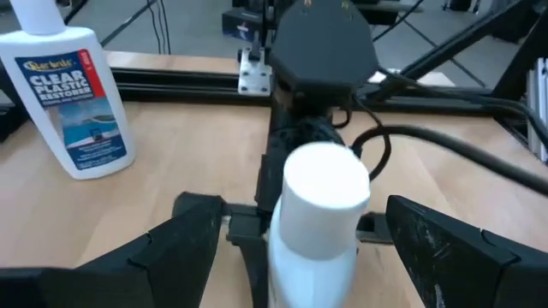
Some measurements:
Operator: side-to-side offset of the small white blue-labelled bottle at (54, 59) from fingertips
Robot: Left 18.8 cm.
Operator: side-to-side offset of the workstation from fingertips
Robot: Left 20.8 cm.
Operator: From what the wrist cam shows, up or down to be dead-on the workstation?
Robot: Down.
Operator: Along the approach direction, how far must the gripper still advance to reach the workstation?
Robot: Approx. 13.1 cm.
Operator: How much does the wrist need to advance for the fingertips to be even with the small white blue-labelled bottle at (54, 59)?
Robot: Approx. 13.5 cm.
